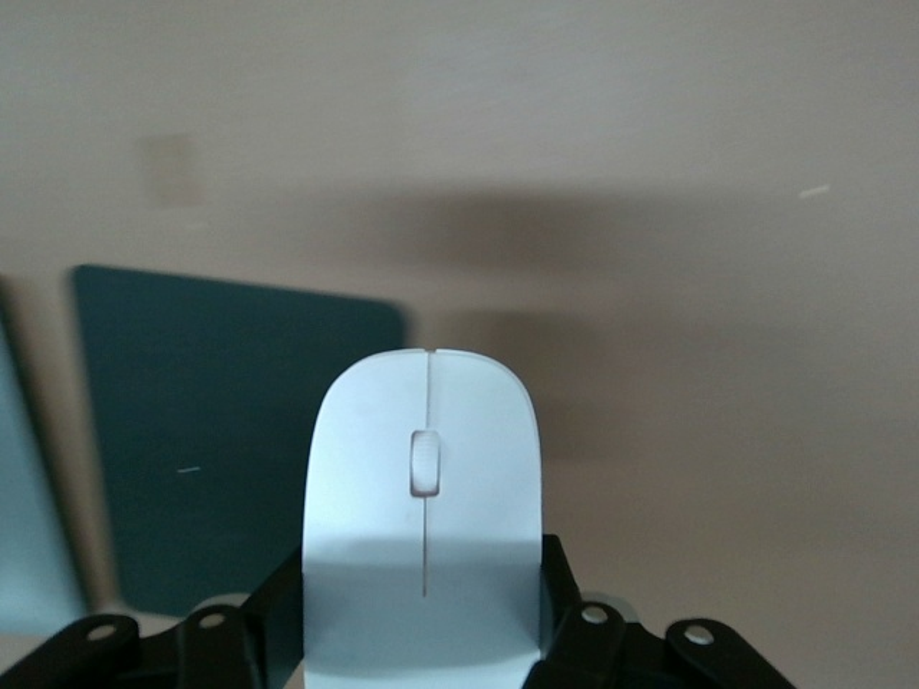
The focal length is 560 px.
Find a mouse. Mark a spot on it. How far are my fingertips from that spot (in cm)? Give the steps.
Where the fingertips would meet: pixel (429, 561), depth ≈ 16.4 cm
Mouse: pixel (422, 505), depth ≈ 13.4 cm
Forward = object depth - fingertip depth = 13.4 - 16.4 = -3.0 cm
Right of the fingertips ≈ 0.0 cm
Down from the fingertips ≈ -2.5 cm
Total distance = sqrt(forward^2 + right^2 + down^2) = sqrt((-3.0)^2 + 0.0^2 + (-2.5)^2) = 3.9 cm
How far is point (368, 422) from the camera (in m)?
0.138
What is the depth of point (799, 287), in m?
0.232
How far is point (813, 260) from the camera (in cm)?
22.8
